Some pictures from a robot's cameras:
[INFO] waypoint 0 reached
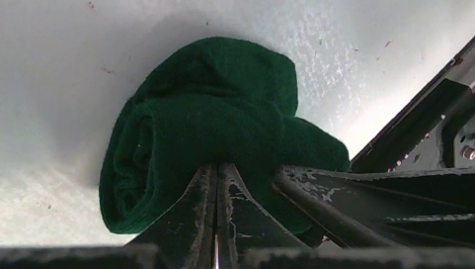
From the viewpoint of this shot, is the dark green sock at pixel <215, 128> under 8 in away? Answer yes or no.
yes
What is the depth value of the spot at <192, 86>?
5.8 in
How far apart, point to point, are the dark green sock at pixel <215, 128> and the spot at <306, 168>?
1.5 in
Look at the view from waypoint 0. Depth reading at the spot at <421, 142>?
11.5 in
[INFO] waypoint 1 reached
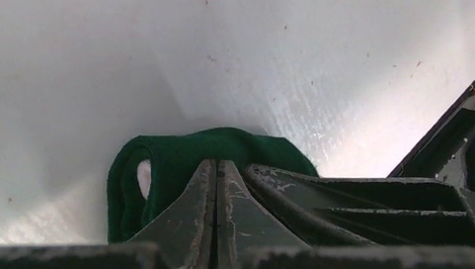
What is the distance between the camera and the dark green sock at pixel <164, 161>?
5.9 in
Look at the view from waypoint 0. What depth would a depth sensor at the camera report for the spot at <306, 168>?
6.0 in
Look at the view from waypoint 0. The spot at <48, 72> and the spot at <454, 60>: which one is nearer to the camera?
the spot at <48, 72>
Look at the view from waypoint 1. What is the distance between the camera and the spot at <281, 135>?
7.9 in
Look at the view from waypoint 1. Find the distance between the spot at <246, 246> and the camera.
3.1 in
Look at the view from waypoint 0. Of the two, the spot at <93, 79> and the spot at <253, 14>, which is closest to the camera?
the spot at <93, 79>
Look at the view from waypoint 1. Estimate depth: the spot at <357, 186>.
6.3 in
